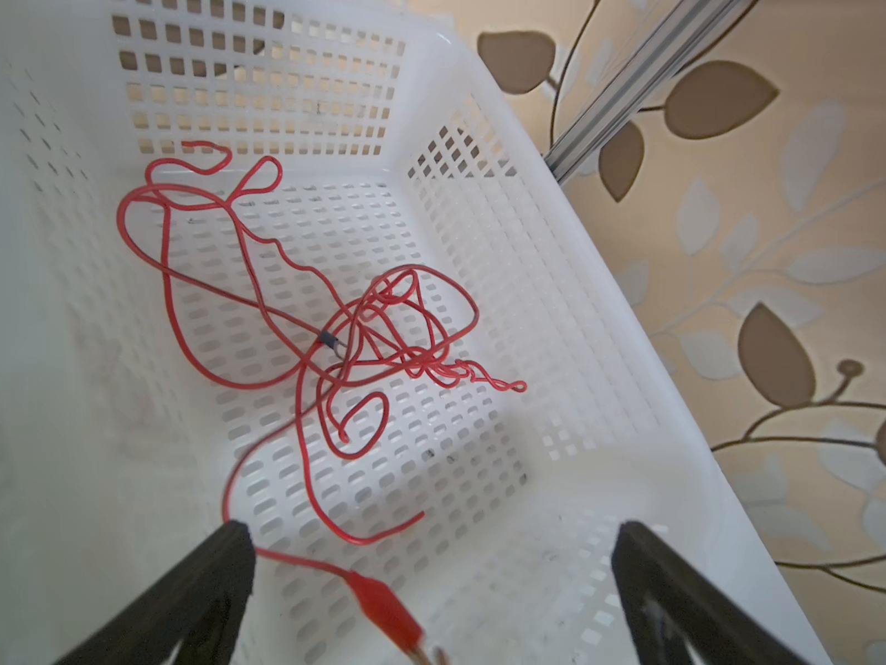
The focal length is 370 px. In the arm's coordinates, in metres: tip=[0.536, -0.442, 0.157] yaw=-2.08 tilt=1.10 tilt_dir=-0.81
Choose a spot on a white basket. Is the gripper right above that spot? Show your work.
White basket: pixel (599, 441)
Where the gripper would land: (311, 563)
Gap right in the image ≈ 0.167 m
Gap up in the image ≈ 0.064 m
Image right, in the arm's axes = (cos(yaw), sin(yaw)) = (cos(-2.08), sin(-2.08)) = (-0.487, -0.873)
Image up, in the arm's axes = (-sin(yaw), cos(yaw)) = (0.873, -0.487)
Move = gap right × image right + gap up × image up = 0.167 × (-0.487, -0.873) + 0.064 × (0.873, -0.487) = (-0.025, -0.177) m
New position = tip + move = (0.536, -0.442) + (-0.025, -0.177) = (0.511, -0.619) m
Length of the move = √((-0.025)² + (-0.177)²) = 0.179 m
Lined up (within 0.02 m)? 0.179 ≥ 0.02, so no
